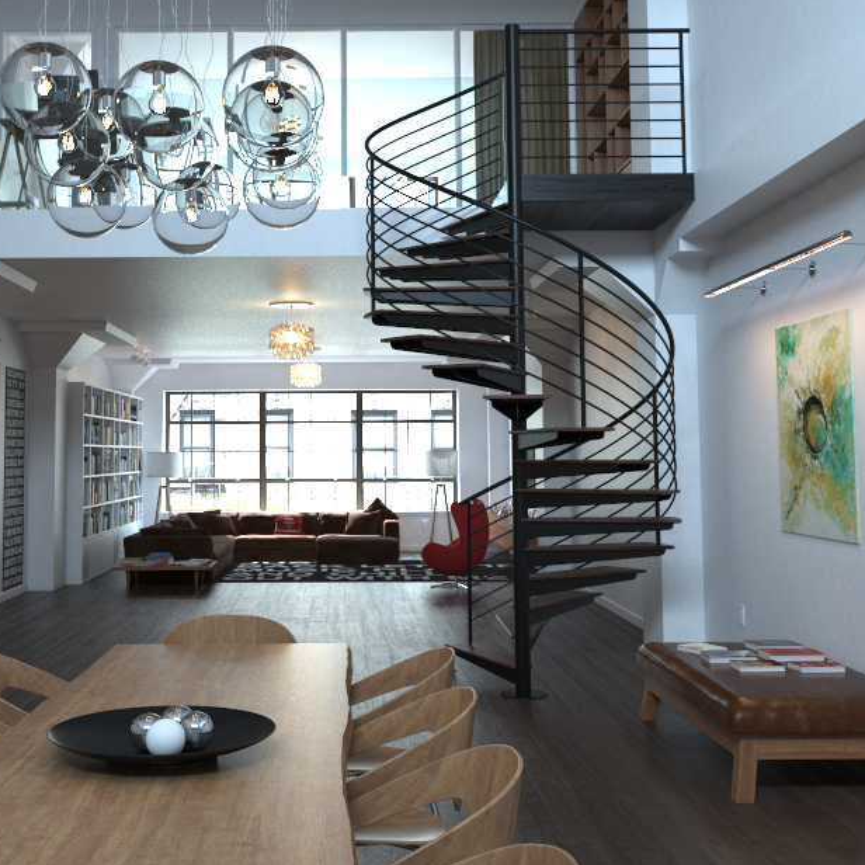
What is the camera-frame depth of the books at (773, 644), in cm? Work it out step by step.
Edges: (744, 645), (801, 644)
Actual span across the line of sight ≈ 31.0 cm
Apparent span = √((801 − 744)² + (645 − 644)²) = 57 px
Focal length ≈ 1250 px
Distance = focal length × actual span ÷ apparent span = 1250 × 31.0 ÷ 57 = 679.8 cm
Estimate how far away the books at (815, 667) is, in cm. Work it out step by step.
Edges: (786, 668), (845, 668)
Actual span across the line of sight ≈ 29.4 cm
Apparent span = 845 − 786 = 59 px
Distance = focal length × actual span ÷ apparent span = 1250 × 29.4 ÷ 59 = 622.9 cm
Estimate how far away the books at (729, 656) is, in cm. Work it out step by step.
Edges: (700, 658), (757, 656)
Actual span across the line of sight ≈ 29.3 cm
Apparent span = √((757 − 700)² + (658 − 656)²) = 57 px
Distance = focal length × actual span ÷ apparent span = 1250 × 29.3 ÷ 57 = 642.5 cm
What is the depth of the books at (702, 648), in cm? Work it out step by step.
Edges: (677, 648), (724, 646)
Actual span across the line of sight ≈ 25.8 cm
Apparent span = √((724 − 677)² + (648 − 646)²) = 47 px
Distance = focal length × actual span ÷ apparent span = 1250 × 25.8 ÷ 47 = 686.2 cm
